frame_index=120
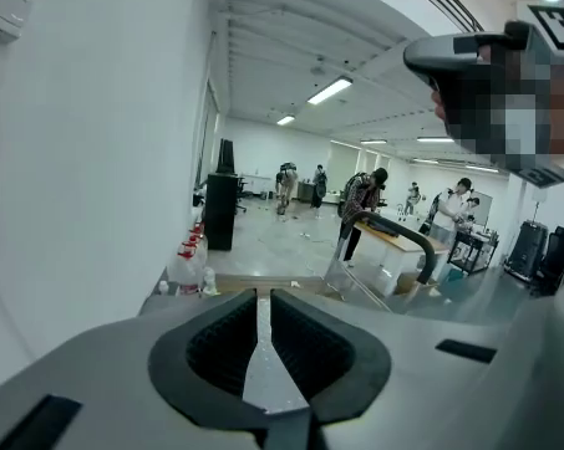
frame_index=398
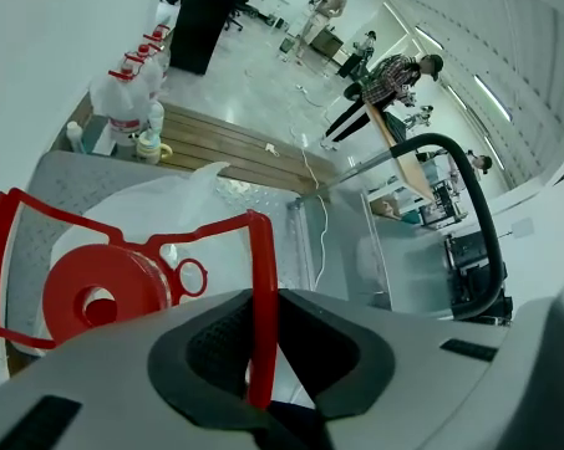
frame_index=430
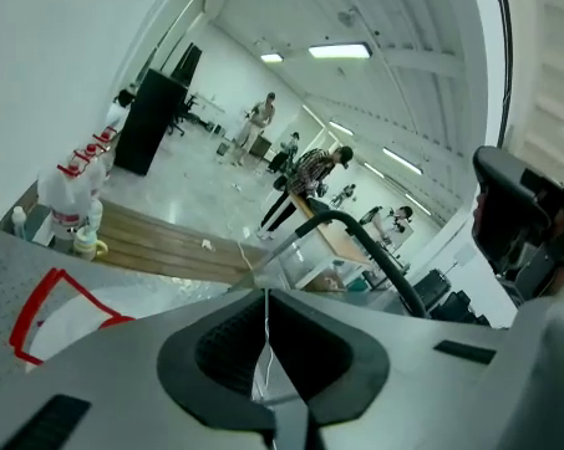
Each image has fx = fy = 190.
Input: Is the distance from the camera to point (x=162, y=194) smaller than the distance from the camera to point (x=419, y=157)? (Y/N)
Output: Y
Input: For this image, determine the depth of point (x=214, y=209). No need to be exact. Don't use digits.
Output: two hundred nineteen centimetres
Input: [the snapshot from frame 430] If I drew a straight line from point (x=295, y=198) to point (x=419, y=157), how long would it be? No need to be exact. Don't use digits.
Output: three hundred thirty-three centimetres
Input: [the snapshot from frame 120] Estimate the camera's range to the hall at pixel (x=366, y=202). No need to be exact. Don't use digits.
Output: two hundred forty-nine centimetres
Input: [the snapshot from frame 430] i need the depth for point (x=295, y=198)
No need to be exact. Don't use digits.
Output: two hundred eighteen centimetres
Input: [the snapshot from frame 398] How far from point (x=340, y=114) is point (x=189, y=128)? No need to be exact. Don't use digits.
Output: two hundred sixty centimetres
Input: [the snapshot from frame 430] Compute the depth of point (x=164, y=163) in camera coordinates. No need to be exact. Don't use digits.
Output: two hundred twelve centimetres
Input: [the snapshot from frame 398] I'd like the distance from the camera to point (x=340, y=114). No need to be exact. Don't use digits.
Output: two hundred seventy-two centimetres
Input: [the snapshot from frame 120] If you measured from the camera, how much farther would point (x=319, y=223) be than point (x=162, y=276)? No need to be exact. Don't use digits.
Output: three hundred forty-one centimetres
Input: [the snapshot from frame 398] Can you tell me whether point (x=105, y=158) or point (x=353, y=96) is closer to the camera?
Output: point (x=105, y=158)
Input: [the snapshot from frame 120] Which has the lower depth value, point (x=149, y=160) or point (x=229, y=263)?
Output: point (x=149, y=160)
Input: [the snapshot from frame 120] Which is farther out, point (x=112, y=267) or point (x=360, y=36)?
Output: point (x=360, y=36)
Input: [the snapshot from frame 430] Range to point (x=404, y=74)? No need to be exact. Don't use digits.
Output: one hundred seventy-three centimetres
